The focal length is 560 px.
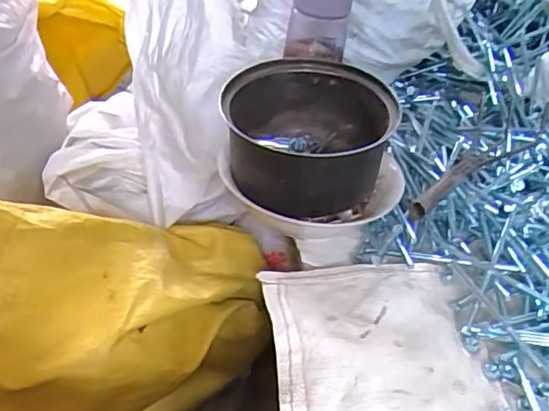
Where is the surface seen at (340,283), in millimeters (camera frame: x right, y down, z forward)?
(63, 75, 538)

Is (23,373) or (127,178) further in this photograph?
(127,178)

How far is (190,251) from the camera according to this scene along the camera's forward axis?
24.54 inches

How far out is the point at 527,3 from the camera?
3.480 feet

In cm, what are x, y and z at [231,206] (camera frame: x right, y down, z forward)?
(-5.4, 0.2, 69.9)

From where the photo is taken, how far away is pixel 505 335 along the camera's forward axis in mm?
510

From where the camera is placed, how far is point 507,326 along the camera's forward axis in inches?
20.09

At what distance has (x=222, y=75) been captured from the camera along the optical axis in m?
0.685

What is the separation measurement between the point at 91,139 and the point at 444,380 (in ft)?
1.424

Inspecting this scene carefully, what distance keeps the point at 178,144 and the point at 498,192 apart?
1.166 ft

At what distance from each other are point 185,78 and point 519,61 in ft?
2.095

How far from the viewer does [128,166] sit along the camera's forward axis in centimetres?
61.7

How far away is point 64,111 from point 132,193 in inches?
4.65

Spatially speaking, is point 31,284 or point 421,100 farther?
point 421,100

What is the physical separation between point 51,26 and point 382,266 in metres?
0.703

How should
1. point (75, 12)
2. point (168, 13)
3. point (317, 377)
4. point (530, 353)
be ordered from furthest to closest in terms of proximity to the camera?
point (75, 12)
point (168, 13)
point (530, 353)
point (317, 377)

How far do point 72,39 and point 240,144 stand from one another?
57.3cm

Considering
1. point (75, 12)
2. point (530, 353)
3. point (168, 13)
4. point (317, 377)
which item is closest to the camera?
point (317, 377)

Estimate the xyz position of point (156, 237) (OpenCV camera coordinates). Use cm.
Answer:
(-11.7, 3.1, 55.6)

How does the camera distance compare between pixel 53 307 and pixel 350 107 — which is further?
pixel 350 107

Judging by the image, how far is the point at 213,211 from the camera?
70.7 cm

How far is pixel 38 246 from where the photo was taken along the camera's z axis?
0.454 meters

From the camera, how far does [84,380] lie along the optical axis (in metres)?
0.453
